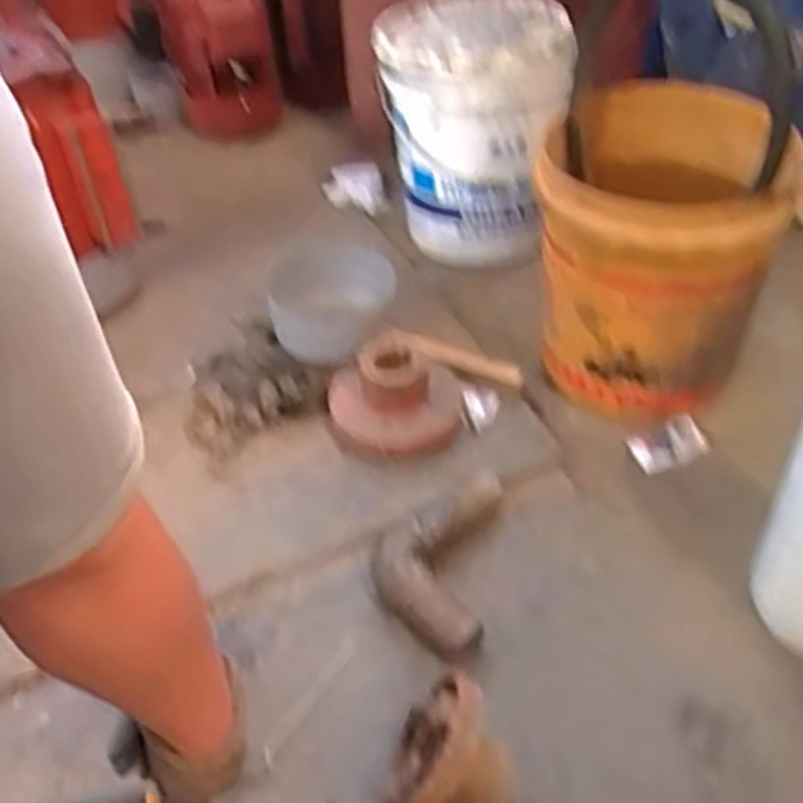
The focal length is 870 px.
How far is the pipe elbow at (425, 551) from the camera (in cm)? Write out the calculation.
Opposite edges: (483, 473), (455, 663)
Physical size ≈ 19.9 cm
Size in pixels = √((483 - 455)² + (663 - 473)²) = 192 px
Depth = focal length × physical size / size in pixels = 870 × 19.9 / 192 = 90.2 cm
